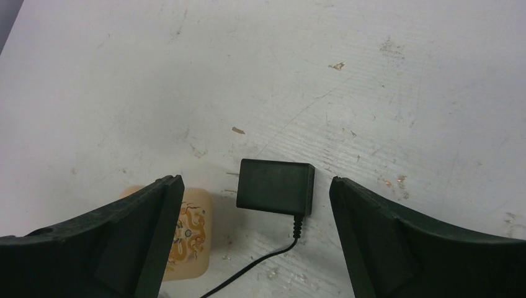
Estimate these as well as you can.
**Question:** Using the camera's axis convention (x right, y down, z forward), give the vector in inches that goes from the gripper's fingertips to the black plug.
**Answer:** [0.5, 0.3, 1.2]

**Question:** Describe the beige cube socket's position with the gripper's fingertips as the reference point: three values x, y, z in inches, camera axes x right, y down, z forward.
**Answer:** [-1.7, 1.3, 0.7]

